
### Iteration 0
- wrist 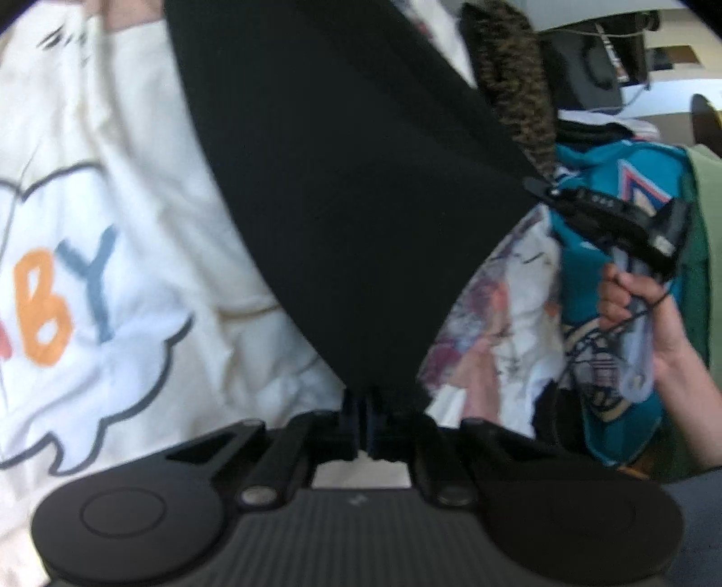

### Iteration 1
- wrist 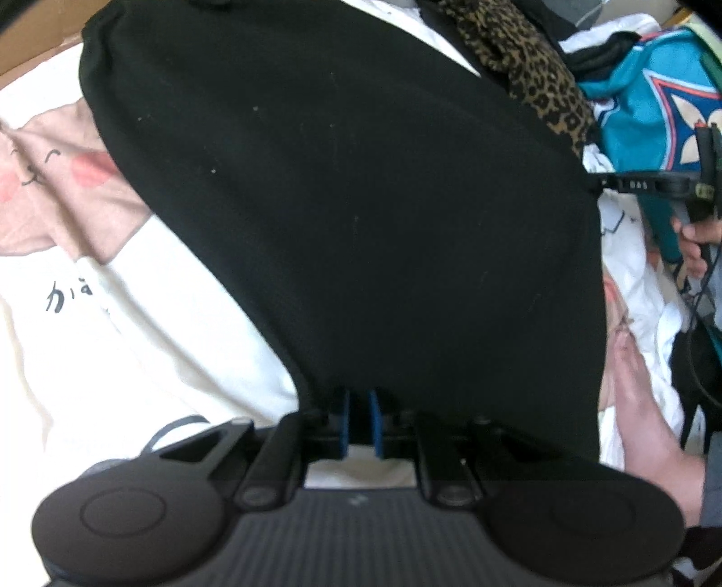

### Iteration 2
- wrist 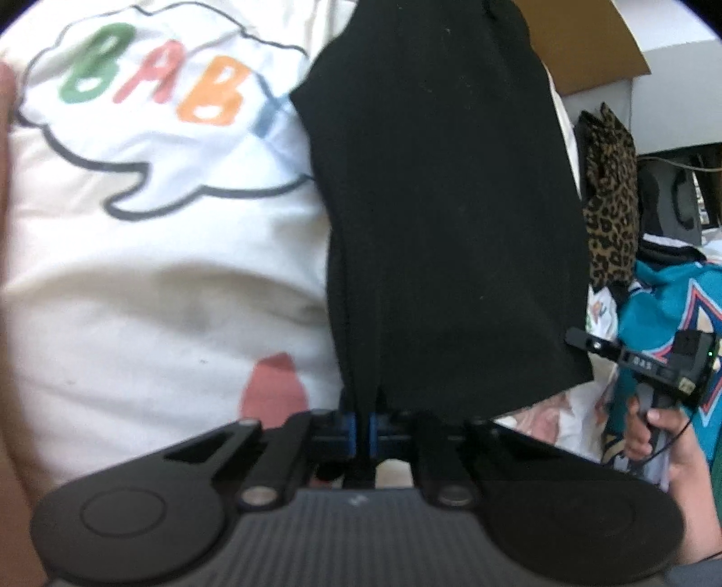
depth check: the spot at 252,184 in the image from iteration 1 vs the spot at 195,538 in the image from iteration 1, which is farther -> the spot at 252,184 in the image from iteration 1
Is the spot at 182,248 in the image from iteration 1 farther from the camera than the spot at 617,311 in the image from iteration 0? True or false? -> false
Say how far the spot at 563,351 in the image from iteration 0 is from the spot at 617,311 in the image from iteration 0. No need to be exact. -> 188 mm
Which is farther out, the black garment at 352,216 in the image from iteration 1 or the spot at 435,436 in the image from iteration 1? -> the black garment at 352,216 in the image from iteration 1
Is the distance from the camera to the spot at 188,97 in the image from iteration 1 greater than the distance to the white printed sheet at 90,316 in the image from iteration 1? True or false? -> true
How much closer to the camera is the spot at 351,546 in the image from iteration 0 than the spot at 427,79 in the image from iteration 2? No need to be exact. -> 152 mm
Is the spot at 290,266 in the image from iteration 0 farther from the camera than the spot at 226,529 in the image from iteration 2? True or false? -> true
